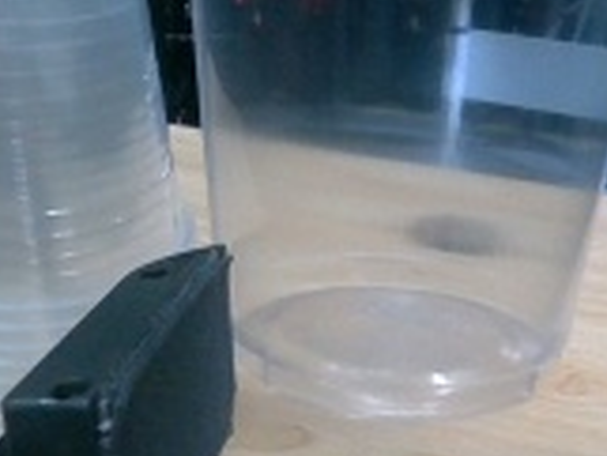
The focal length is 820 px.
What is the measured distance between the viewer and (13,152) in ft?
0.616

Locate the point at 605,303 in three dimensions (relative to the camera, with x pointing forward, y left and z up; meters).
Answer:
(0.359, -0.138, -0.034)

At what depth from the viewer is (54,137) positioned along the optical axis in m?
0.187

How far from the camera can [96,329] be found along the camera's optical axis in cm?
8.3

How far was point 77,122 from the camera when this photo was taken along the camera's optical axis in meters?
0.187

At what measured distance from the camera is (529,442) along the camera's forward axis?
0.276 meters

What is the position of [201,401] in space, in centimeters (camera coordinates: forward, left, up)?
(9.3, 1.1, -1.9)

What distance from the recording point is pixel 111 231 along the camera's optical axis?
0.200 m

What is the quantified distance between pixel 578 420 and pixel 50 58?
0.213 meters

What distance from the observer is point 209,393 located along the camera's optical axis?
0.096 meters

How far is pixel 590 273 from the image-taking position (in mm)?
382

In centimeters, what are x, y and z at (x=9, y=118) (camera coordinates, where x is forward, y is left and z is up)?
(18.5, 6.1, 2.3)

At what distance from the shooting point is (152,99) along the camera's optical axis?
0.199m
